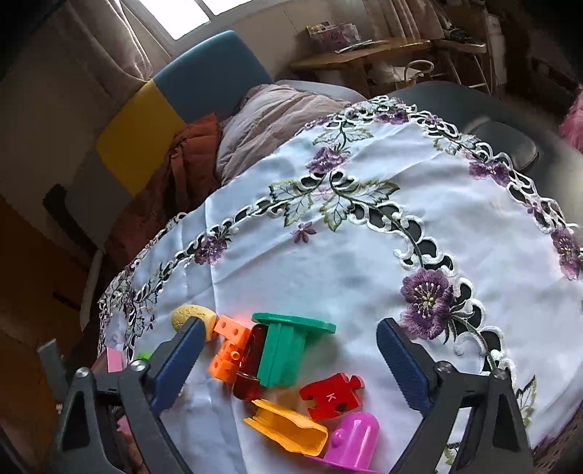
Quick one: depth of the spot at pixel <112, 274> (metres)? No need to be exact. The spot at pixel <112, 274> sits about 0.72 m away.
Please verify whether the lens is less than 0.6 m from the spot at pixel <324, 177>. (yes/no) Yes.
